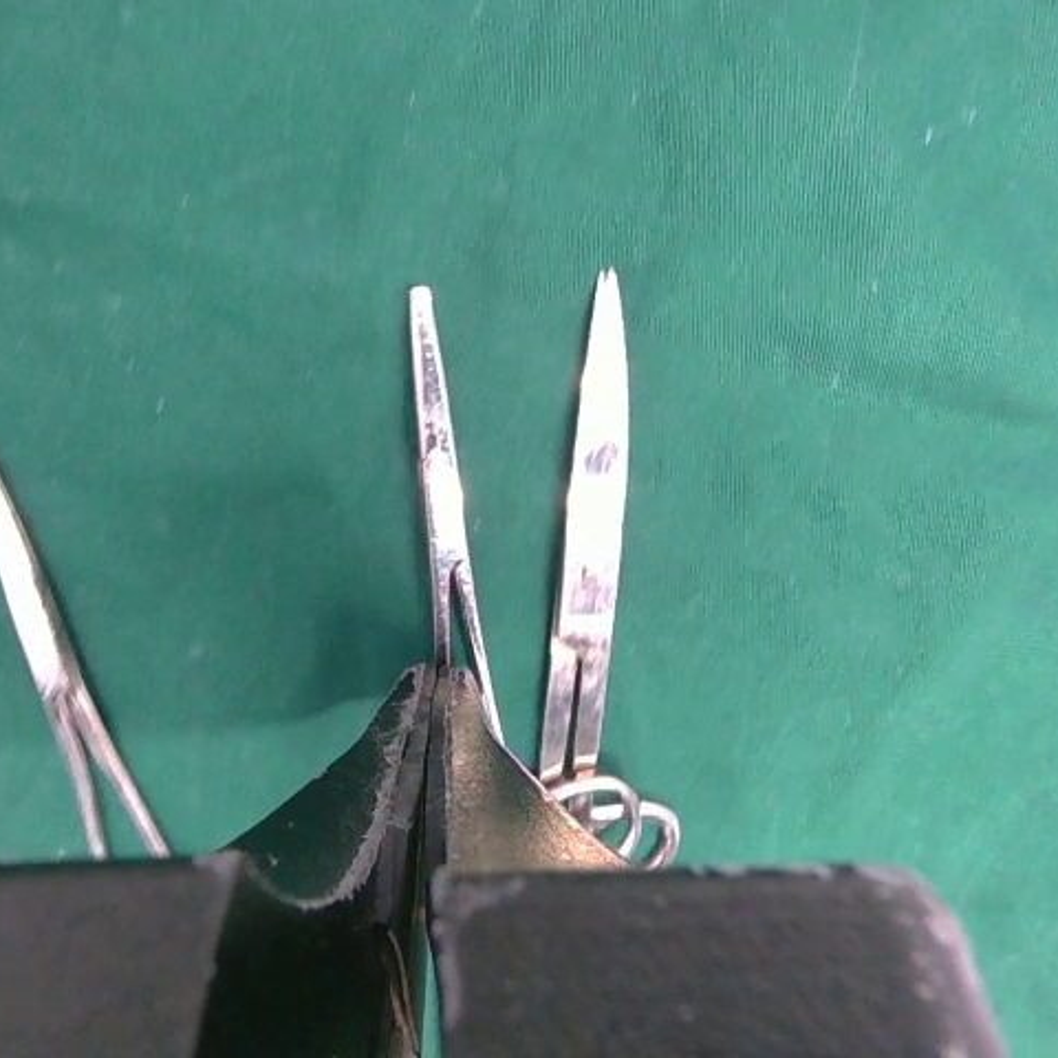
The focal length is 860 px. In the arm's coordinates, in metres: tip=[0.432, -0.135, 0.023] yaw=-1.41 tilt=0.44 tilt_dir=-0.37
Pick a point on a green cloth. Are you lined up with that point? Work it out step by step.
Green cloth: pixel (124, 232)
Going straight down, the gripper lands at: (436, 666)
Error right in the picture: about -0.040 m
Error up in the picture: about 0.074 m
Picture right, in the arm's axes = (cos(yaw), sin(yaw)) = (cos(-1.41), sin(-1.41)) = (0.160, -0.987)
Picture up, in the arm's axes = (-sin(yaw), cos(yaw)) = (0.987, 0.160)
Move = error right * picture right + error up * picture up = -0.040 * (0.160, -0.987) + 0.074 * (0.987, 0.160) = (0.067, 0.051) m
New position = tip + move = (0.432, -0.135) + (0.067, 0.051) = (0.499, -0.084) m
Distance to move = sqrt(0.067^2 + 0.051^2) = 0.084 m
Lined up (within 0.02 m)? 0.084 >= 0.02, so no
